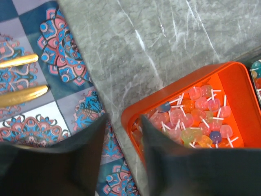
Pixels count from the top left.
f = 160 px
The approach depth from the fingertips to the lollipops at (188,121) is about 5.6 centimetres.
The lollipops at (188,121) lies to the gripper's right.
